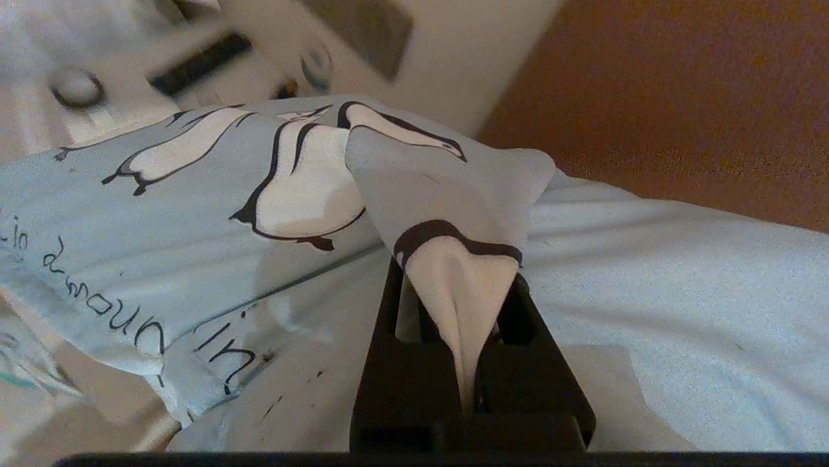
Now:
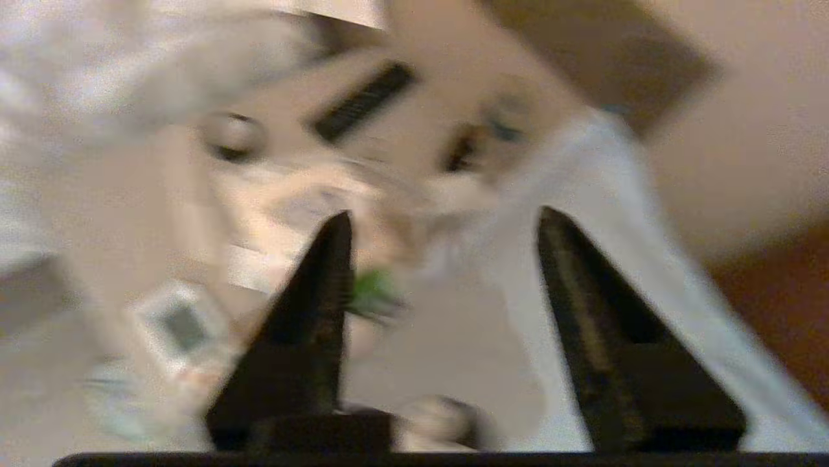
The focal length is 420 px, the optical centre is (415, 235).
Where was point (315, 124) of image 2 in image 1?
[157, 80]
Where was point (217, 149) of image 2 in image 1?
[65, 100]
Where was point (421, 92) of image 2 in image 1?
[253, 53]
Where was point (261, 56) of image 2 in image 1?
[108, 23]
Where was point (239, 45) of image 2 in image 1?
[82, 12]
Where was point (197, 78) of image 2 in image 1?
[45, 42]
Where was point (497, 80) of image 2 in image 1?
[308, 40]
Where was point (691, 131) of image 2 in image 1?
[420, 69]
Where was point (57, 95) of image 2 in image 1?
out of view
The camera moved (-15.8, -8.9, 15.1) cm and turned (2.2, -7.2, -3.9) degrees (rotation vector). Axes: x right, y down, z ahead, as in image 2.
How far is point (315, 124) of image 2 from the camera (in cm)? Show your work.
In image 1: (157, 80)
Lens distortion: small
Without the rotation = (157, 80) rotated by (-2.2, 7.2, 3.9) degrees = (237, 93)
Shift in x = 237 - 315 = -78 px
Pixels from centre = 237 - 415 = -178 px
Depth = (focal length × move right - pixels from centre × move ahead) / shift = (420 × (-15.8) - (-178) × 15.1) / (-78) = (-6636 - (-2687.8)) / (-78) = -3948.2 / (-78) = 50.6 cm
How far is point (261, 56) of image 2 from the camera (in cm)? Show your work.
In image 1: (108, 23)
Lens distortion: small
Without the rotation = (108, 23) rotated by (-2.2, 7.2, 3.9) degrees = (200, 41)
Shift in x = 200 - 261 = -61 px
Pixels from centre = 200 - 415 = -215 px
Depth = (focal length × move right - pixels from centre × move ahead) / shift = (420 × (-15.8) - (-215) × 15.1) / (-61) = (-6636 - (-3246.5)) / (-61) = -3389.5 / (-61) = 55.6 cm
